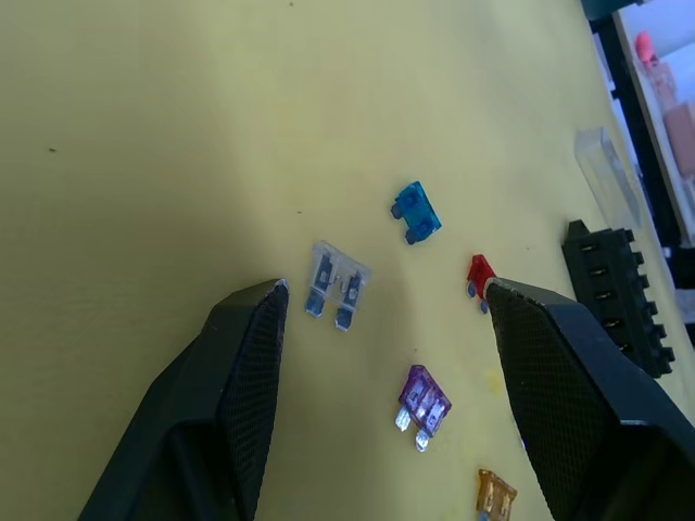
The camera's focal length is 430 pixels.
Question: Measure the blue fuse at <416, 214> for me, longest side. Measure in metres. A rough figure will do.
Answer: approx. 0.02 m

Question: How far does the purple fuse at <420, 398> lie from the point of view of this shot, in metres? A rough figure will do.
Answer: approx. 0.12 m

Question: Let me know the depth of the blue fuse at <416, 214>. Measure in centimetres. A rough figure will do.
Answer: approx. 14 cm

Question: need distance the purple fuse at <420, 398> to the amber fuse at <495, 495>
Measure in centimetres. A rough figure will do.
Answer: approx. 5 cm

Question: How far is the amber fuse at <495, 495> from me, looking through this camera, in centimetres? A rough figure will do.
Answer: approx. 13 cm

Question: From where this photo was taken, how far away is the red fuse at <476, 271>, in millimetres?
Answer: approx. 165 mm

